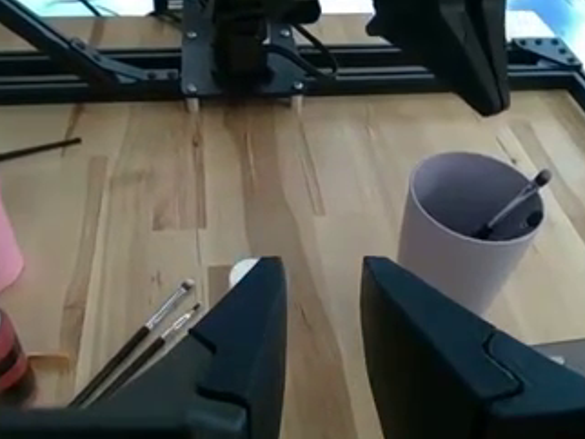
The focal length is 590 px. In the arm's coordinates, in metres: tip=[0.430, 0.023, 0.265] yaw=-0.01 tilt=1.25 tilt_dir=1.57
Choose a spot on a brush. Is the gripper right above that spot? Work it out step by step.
Brush: at (516, 204)
Going straight down, the gripper lands: below the picture
Offset right in the picture ≈ 0.129 m
Offset up in the picture ≈ 0.182 m
Picture right, in the arm's axes = (cos(yaw), sin(yaw)) = (cos(-0.01), sin(-0.01)) = (1.000, -0.010)
Picture up, in the arm's axes = (-sin(yaw), cos(yaw)) = (0.010, 1.000)
Move = offset right × picture right + offset up × picture up = 0.129 × (1.000, -0.010) + 0.182 × (0.010, 1.000) = (0.131, 0.181) m
New position = tip + move = (0.430, 0.023) + (0.131, 0.181) = (0.561, 0.204) m
Distance to move = √(0.131² + 0.181²) = 0.223 m
Lined up (within 0.02 m)? 0.223 ≥ 0.02, so no
